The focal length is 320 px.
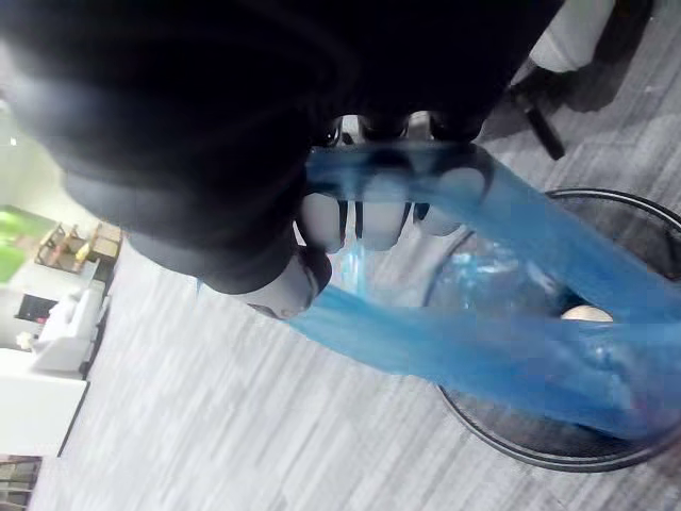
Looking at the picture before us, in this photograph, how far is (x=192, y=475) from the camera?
1.19m

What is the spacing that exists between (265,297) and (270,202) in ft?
0.13

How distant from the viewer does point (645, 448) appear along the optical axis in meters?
0.27

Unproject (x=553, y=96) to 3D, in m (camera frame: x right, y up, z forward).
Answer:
(0.393, 0.302, 0.572)

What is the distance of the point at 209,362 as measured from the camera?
55.09 inches

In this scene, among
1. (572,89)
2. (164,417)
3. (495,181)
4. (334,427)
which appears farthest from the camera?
(164,417)

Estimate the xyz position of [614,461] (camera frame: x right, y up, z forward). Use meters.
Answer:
(0.258, -0.179, 0.289)

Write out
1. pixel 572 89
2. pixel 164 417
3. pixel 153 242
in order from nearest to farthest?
pixel 153 242, pixel 572 89, pixel 164 417

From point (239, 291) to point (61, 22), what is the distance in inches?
2.66

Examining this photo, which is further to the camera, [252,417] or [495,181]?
[252,417]

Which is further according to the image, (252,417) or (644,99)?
(252,417)

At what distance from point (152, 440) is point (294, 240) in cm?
200.3

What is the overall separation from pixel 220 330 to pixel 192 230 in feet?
4.73

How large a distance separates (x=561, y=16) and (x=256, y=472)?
1.12m

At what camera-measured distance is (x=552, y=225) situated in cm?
14.3

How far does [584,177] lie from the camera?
19.65 inches

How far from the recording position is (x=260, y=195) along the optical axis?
64 millimetres

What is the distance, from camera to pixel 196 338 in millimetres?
1617

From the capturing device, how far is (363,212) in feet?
0.35

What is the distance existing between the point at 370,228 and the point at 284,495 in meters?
0.89

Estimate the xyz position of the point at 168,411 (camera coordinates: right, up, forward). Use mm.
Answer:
(-815, -720, 1595)

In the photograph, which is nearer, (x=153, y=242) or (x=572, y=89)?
(x=153, y=242)

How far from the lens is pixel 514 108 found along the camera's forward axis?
0.62 metres
